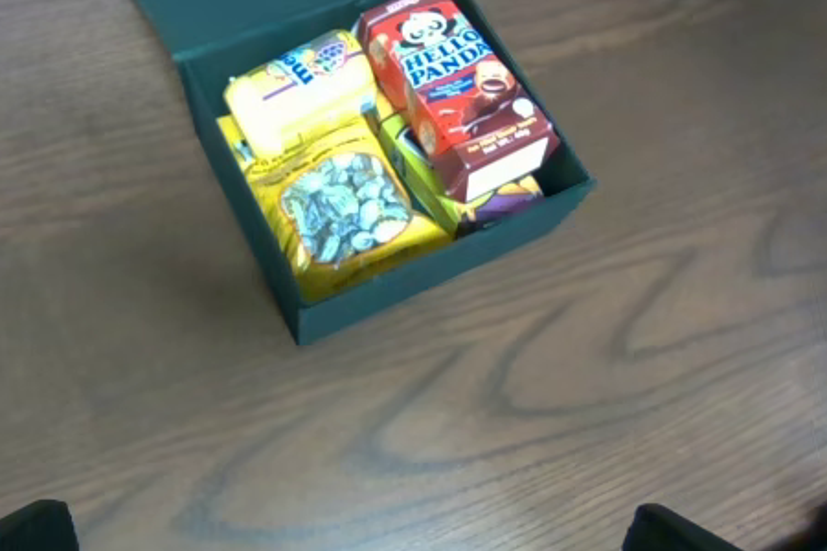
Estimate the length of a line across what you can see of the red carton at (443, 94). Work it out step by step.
Real size: about 6.3 cm
Edge pixels: (408, 117), (498, 60)
Size in the image = sqrt((498 - 408)^2 + (117 - 60)^2) = 107 px
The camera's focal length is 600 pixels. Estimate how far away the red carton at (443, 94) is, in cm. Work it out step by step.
Depth = focal length * real size / size in the image = 600 * 6.3 / 107 = 35.3 cm
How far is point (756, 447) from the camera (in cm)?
40.4
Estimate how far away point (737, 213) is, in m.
0.45
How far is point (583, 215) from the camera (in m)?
0.44
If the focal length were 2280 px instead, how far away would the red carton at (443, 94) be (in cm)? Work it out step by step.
Depth = focal length * real size / size in the image = 2280 * 6.3 / 107 = 134.2 cm
